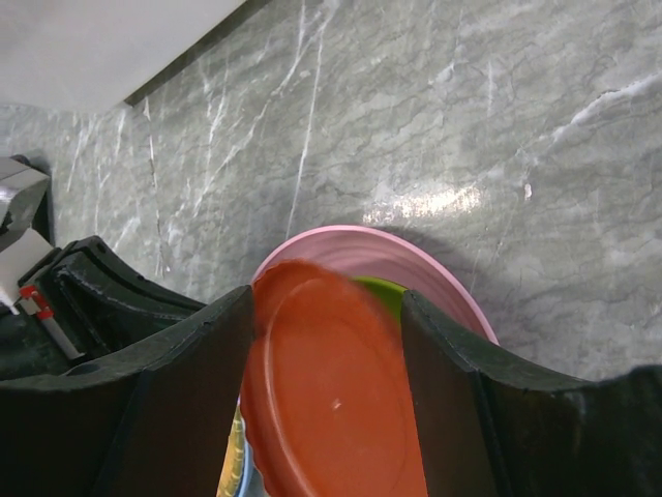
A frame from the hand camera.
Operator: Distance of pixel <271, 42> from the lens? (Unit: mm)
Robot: 310mm.
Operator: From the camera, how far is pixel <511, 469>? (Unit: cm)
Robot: 5.9cm.
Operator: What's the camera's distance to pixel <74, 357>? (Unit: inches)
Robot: 8.8in.
